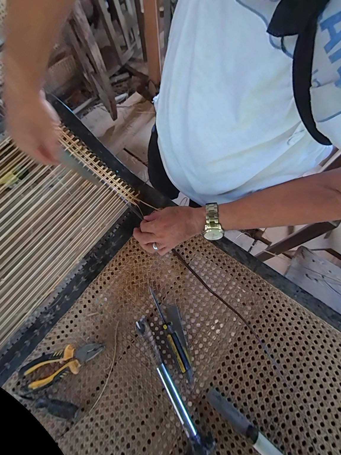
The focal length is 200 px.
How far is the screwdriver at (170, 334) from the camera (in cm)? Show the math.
Edges: (151, 287), (186, 373)
True size across the view ≈ 18.3 cm
Size in pixels = √((186 - 151)² + (373 - 287)²) = 93 px
Distance = focal length · true size / size in pixels = 200 · 18.3 / 93 = 39.4 cm
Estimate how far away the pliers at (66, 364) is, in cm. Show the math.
Edges: (23, 377), (101, 343)
True size across the view ≈ 16.6 cm
Size in pixels = √((101 - 23)² + (377 - 343)²) = 85 px
Distance = focal length · true size / size in pixels = 200 · 16.6 / 85 = 39.1 cm
